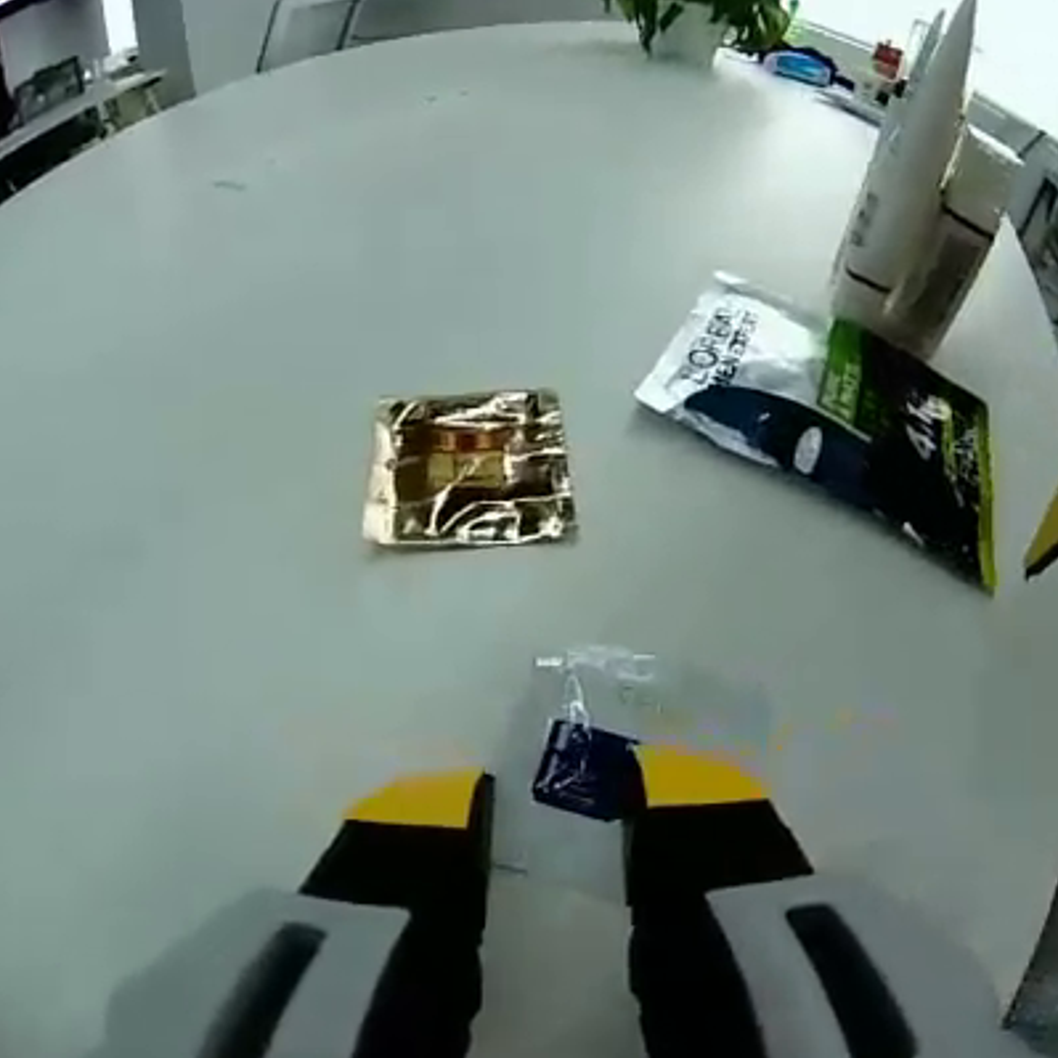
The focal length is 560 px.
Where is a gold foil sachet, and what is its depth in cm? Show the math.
Pixel: (468, 468)
Edge pixels: (371, 476), (570, 464)
Apparent span = sqrt((570 - 371)^2 + (476 - 464)^2) = 199 px
Actual span ≈ 6.4 cm
Distance = focal length * actual span / apparent span = 560 * 6.4 / 199 = 18.0 cm
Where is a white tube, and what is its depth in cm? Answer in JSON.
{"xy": [916, 157], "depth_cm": 15.8}
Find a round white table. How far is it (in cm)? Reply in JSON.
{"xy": [157, 529], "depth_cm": 15.6}
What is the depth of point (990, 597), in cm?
15.7
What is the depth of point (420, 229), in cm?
27.2
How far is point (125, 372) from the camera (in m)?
0.201
